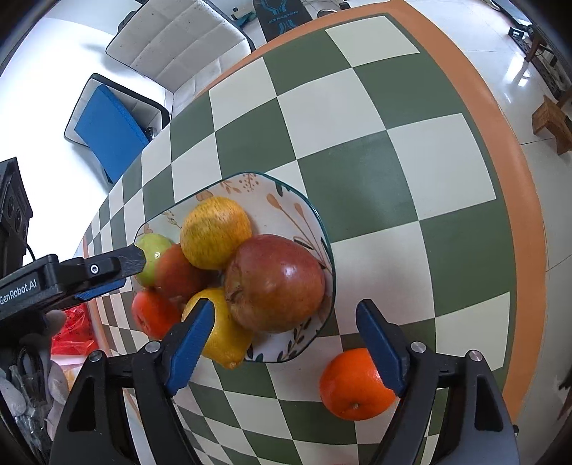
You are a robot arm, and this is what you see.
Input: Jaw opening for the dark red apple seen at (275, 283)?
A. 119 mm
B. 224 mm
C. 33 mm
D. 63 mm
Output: D
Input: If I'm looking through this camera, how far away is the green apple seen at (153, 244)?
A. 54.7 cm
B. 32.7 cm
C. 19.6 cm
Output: C
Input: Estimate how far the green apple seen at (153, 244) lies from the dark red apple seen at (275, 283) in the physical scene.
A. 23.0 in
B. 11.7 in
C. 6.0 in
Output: C
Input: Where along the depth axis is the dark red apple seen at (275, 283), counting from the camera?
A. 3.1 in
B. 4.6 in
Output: B
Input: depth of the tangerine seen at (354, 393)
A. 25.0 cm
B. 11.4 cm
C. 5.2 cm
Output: B
